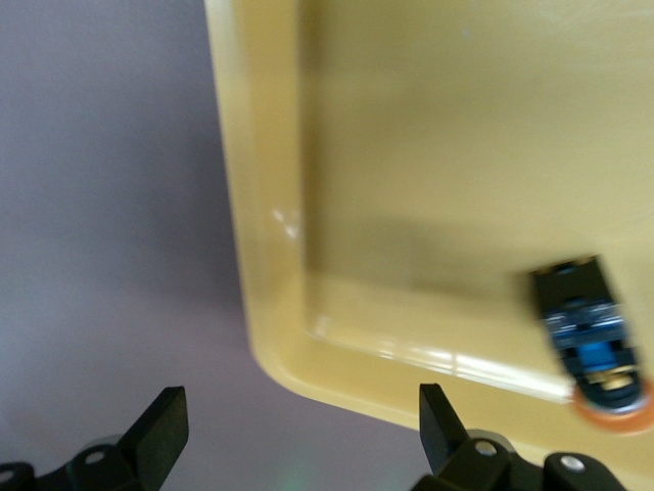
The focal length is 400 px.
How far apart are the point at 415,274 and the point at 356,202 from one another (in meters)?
0.05

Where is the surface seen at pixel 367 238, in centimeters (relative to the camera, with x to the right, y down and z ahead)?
(2.0, -0.4, 20.9)

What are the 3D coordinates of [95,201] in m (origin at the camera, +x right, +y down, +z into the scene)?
(-0.153, -0.030, 0.256)

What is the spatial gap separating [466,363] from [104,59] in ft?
0.85

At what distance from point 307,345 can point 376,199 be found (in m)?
0.11

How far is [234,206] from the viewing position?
188mm

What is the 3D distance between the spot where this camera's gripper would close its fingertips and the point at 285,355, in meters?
0.09

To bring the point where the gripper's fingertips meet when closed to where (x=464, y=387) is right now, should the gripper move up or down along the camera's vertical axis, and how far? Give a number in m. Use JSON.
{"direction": "down", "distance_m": 0.025}

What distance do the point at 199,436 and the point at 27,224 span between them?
251 mm

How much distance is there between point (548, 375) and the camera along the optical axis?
0.22m

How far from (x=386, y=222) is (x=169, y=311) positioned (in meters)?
0.19

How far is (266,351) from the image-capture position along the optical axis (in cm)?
24.3

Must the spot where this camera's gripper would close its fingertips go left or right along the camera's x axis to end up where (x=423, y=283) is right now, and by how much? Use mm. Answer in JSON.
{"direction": "right", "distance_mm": 62}

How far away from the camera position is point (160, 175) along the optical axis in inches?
8.97

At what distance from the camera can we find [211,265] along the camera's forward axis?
256 millimetres

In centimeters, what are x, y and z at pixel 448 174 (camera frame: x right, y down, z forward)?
(5.3, -3.3, 17.7)

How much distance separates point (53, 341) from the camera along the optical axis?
0.38 m

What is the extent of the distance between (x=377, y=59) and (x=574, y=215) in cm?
10.7

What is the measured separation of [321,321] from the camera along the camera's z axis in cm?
25.4

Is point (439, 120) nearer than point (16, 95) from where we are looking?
Yes

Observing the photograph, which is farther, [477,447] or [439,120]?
[439,120]

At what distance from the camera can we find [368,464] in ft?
1.07

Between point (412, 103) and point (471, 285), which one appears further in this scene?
point (471, 285)

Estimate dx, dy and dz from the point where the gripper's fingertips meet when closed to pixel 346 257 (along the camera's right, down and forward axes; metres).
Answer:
(0.021, -0.054, 0.056)

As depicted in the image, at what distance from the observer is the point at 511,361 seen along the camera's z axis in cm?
22.3

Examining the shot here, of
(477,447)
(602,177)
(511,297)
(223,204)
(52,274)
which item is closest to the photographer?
(477,447)

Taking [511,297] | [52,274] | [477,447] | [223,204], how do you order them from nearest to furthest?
[477,447], [511,297], [223,204], [52,274]
